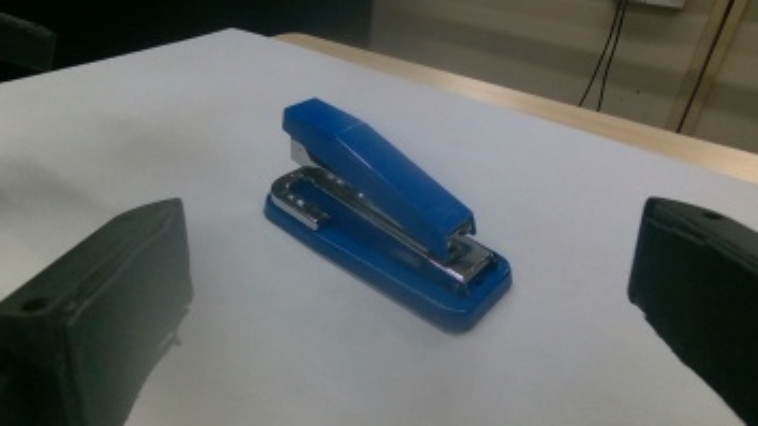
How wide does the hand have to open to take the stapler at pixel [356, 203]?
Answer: My estimate is 2.3 inches.
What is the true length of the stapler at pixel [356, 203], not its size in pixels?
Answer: I'd guess 5.1 inches.
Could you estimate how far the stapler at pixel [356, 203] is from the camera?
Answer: Somewhere near 9.1 inches.
